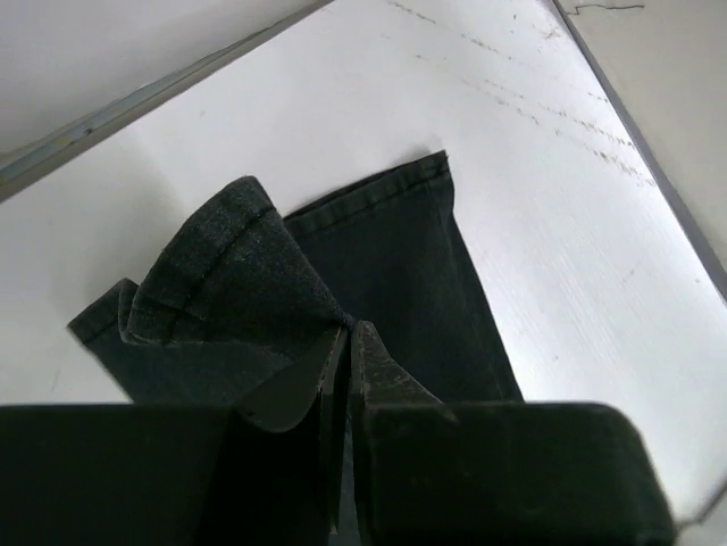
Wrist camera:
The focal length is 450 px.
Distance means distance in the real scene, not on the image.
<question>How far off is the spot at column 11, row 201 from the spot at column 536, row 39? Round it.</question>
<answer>37 centimeters</answer>
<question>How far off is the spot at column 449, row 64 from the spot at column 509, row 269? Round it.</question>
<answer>15 centimeters</answer>
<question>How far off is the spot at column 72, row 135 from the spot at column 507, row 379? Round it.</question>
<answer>33 centimeters</answer>
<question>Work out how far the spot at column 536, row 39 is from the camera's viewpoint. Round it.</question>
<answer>33 centimeters</answer>
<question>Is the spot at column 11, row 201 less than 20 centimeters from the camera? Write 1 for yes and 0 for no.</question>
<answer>0</answer>
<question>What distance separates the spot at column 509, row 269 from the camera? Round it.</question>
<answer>33 centimeters</answer>
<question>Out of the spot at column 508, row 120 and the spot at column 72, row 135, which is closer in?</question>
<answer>The spot at column 72, row 135</answer>
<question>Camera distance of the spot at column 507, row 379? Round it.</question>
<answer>33 centimeters</answer>
